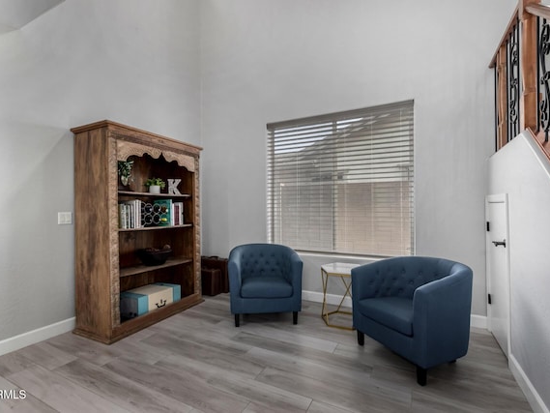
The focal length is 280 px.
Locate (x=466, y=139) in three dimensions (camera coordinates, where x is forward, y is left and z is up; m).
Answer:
(2.96, -1.98, 0.69)

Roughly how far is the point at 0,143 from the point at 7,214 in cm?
60

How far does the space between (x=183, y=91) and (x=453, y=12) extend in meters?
3.49

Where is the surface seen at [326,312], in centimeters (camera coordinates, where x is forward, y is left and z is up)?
(316, -57, -119)

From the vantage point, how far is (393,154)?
3345 mm

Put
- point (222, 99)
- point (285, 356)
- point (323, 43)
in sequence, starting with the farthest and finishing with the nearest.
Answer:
point (222, 99) → point (323, 43) → point (285, 356)

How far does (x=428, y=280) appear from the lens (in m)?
2.54

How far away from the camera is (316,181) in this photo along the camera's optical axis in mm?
3765

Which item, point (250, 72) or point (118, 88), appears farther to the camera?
point (250, 72)

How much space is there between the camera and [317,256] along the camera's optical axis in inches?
145

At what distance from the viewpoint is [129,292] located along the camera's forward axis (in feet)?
9.92

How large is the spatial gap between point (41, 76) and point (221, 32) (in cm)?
269

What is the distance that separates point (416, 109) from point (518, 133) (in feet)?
3.76

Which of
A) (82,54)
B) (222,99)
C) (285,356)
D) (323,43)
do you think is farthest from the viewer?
(222,99)

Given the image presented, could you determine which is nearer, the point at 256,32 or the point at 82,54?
the point at 82,54

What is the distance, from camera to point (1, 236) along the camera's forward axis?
7.64ft

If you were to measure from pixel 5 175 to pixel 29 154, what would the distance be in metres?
0.27

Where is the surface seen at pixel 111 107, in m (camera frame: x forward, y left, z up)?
(3.21, 1.90, 1.15)

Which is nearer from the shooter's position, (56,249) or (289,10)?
(56,249)

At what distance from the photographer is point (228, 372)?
83.2 inches

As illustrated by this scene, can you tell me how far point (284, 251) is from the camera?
3.40m

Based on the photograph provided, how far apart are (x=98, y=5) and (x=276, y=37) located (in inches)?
86.0

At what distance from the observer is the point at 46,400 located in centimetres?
178
